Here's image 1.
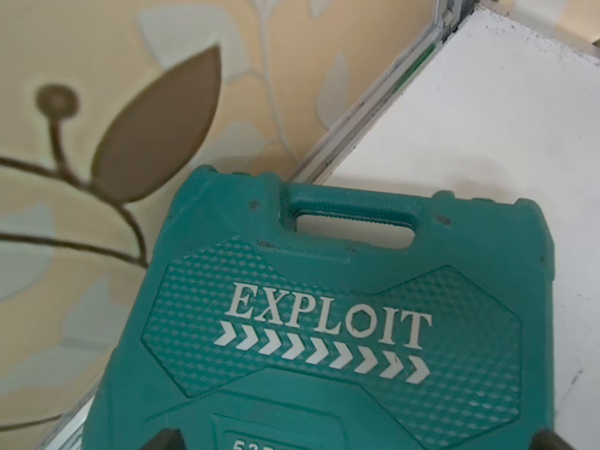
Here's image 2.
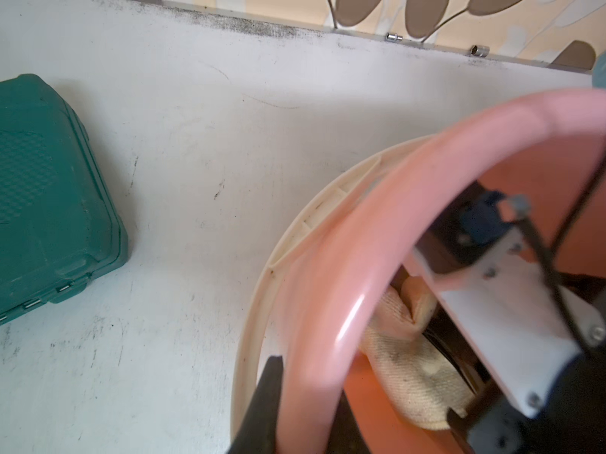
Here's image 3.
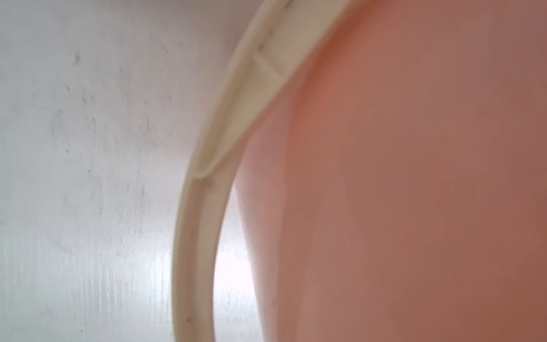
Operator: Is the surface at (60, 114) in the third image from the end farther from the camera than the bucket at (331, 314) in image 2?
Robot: Yep.
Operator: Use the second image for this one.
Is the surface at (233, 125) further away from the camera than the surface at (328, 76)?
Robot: Nope.
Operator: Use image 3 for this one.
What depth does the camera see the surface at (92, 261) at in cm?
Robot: 22.7 centimetres.
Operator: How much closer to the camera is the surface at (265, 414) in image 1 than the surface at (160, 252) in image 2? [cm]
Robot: 8.2 centimetres.
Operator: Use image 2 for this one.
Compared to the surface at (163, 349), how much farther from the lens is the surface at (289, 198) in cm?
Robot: 6.8 centimetres.
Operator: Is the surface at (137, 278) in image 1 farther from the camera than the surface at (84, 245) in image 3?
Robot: Yep.
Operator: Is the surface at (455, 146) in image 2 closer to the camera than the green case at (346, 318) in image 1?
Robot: Yep.
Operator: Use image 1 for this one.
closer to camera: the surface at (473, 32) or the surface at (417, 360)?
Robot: The surface at (417, 360).
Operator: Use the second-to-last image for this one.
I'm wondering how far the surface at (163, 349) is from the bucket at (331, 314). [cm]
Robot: 23.8 centimetres.
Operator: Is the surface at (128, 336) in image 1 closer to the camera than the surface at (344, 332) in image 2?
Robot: Nope.
